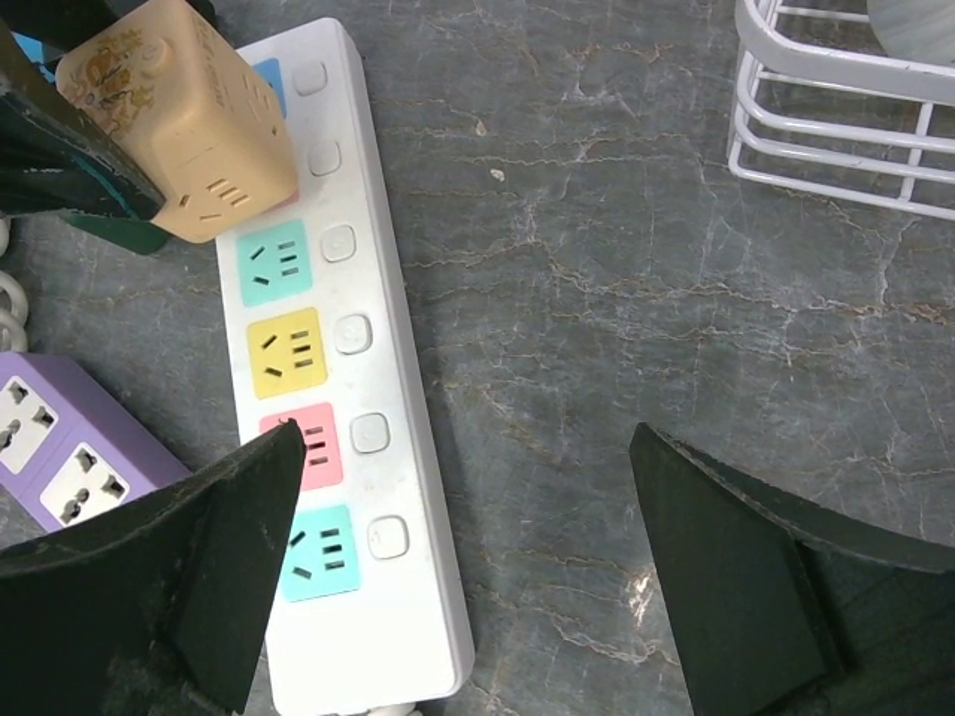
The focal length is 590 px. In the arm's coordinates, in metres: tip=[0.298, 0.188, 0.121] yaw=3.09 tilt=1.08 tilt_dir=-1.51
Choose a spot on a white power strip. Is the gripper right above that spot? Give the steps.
White power strip: pixel (369, 630)
Where the gripper would land: (521, 455)
Offset right in the image ≈ -0.057 m
Offset up in the image ≈ -0.067 m
Image right, in the arm's axes = (cos(yaw), sin(yaw)) = (cos(3.09), sin(3.09)) = (-0.999, 0.052)
Image up, in the arm's axes = (-sin(yaw), cos(yaw)) = (-0.052, -0.999)
Move = offset right * image right + offset up * image up = -0.057 * (-0.999, 0.052) + (-0.067) * (-0.052, -0.999) = (0.060, 0.064) m
Target = tip + move = (0.298, 0.188) + (0.060, 0.064) = (0.358, 0.252) m
Length of the move = sqrt(0.060^2 + 0.064^2) = 0.088 m
Lined up (within 0.02 m)? 0.088 >= 0.02, so no
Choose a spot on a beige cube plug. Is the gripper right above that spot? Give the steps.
Beige cube plug: pixel (160, 81)
Where the gripper would land: (521, 455)
Offset right in the image ≈ -0.098 m
Offset up in the image ≈ 0.115 m
Image right, in the arm's axes = (cos(yaw), sin(yaw)) = (cos(3.09), sin(3.09)) = (-0.999, 0.052)
Image up, in the arm's axes = (-sin(yaw), cos(yaw)) = (-0.052, -0.999)
Move = offset right * image right + offset up * image up = -0.098 * (-0.999, 0.052) + 0.115 * (-0.052, -0.999) = (0.092, -0.120) m
Target = tip + move = (0.298, 0.188) + (0.092, -0.120) = (0.390, 0.068) m
Length of the move = sqrt(0.092^2 + (-0.120)^2) = 0.151 m
Lined up (within 0.02 m)? 0.151 >= 0.02, so no
